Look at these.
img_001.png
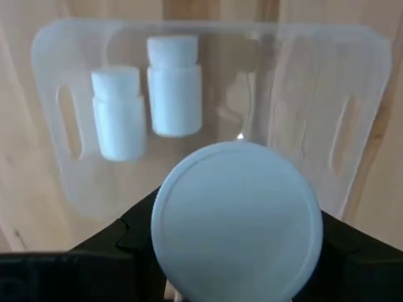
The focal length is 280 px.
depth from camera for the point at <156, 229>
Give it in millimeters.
66
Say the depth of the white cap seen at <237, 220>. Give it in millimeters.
67
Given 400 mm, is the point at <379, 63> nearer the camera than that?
yes
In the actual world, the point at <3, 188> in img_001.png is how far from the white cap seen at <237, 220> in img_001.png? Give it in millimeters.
324
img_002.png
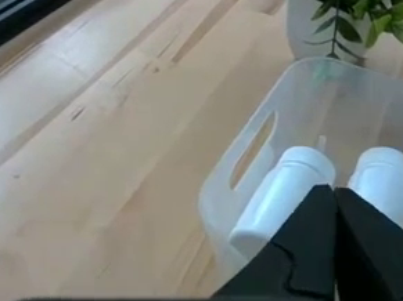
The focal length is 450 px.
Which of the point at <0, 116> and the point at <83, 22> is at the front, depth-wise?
point at <0, 116>
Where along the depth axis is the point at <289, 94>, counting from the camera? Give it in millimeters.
262
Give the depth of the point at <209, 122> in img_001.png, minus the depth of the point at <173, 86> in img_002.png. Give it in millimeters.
-125
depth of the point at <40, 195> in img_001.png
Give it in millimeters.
300
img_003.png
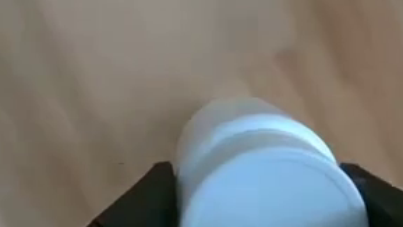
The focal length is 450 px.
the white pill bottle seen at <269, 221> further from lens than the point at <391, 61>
no
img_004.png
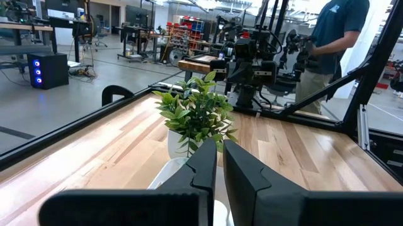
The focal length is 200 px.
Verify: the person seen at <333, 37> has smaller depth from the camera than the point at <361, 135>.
no
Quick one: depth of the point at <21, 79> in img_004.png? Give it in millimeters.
3240
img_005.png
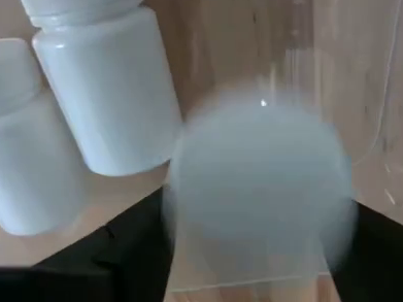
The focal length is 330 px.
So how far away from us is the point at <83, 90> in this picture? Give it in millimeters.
103
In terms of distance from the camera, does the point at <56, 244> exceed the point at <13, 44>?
yes
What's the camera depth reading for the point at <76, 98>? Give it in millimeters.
105
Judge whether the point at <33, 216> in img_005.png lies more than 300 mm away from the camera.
no
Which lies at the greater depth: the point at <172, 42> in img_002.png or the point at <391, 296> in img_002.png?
point at <172, 42> in img_002.png
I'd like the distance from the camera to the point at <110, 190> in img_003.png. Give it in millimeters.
167
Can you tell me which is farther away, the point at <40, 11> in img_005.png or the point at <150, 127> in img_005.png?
point at <150, 127> in img_005.png
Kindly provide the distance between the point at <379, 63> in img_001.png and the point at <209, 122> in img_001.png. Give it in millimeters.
145
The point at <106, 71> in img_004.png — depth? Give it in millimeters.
3982
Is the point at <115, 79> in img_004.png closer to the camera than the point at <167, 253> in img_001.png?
no
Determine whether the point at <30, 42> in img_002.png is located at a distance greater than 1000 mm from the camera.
no
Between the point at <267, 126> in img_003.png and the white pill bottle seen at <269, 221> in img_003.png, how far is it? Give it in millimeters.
22
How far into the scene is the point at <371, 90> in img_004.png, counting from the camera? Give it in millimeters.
640
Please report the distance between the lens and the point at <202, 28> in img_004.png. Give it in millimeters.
3958
